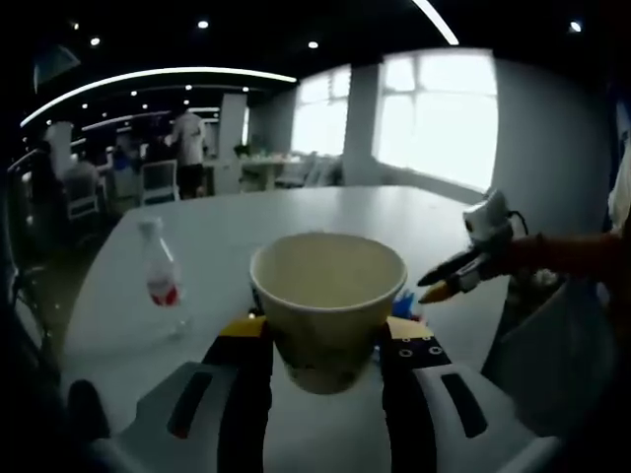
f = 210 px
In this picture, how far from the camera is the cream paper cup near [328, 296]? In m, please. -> Maybe 0.13 meters.
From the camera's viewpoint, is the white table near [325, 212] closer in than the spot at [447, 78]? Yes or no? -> yes
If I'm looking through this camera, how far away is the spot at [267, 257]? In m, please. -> Roughly 0.11 meters from the viewpoint.
